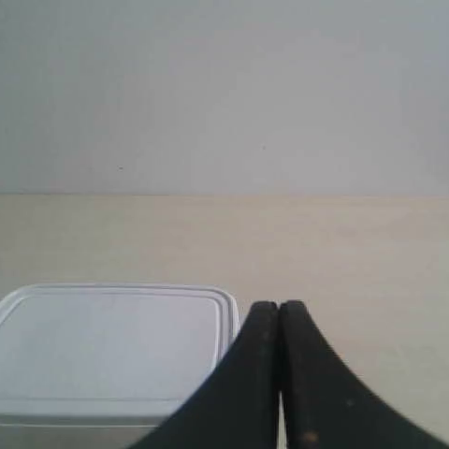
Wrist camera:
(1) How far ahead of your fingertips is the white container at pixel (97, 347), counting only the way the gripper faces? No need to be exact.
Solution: Approximately 17 cm.
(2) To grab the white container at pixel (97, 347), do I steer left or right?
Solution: Looks like left.
